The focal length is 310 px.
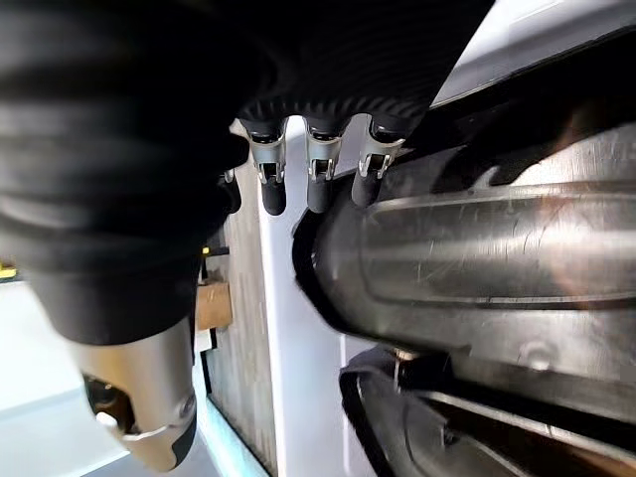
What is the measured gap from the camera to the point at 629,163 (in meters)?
0.133

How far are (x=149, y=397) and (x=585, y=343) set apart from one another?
0.193 metres

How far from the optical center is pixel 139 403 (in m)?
0.072

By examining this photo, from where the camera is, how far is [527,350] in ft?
0.566

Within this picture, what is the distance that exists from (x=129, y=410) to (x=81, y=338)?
0.023m

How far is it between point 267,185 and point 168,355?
104 mm

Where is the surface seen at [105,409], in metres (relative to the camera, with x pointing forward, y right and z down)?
(0.070, -0.044, 0.035)

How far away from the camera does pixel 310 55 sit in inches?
2.39

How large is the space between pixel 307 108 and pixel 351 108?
0.035ft

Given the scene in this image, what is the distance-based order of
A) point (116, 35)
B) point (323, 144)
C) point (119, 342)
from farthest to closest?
point (323, 144) > point (119, 342) > point (116, 35)

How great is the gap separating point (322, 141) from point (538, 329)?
0.151 m

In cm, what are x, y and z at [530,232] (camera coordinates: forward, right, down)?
(16.3, 11.8, -1.1)

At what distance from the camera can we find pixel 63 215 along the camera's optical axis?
0.049 meters

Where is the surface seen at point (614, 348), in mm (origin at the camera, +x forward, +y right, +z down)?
(146, 146, 44)

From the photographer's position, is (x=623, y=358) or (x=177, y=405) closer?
(x=177, y=405)

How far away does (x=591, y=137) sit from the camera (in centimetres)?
14.1

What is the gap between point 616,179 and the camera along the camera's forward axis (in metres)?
0.137

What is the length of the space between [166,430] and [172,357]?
0.071 ft

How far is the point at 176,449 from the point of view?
8.4cm

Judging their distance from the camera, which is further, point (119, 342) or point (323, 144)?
point (323, 144)

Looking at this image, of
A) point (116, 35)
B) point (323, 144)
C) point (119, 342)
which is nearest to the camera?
point (116, 35)

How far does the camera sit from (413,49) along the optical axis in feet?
0.204
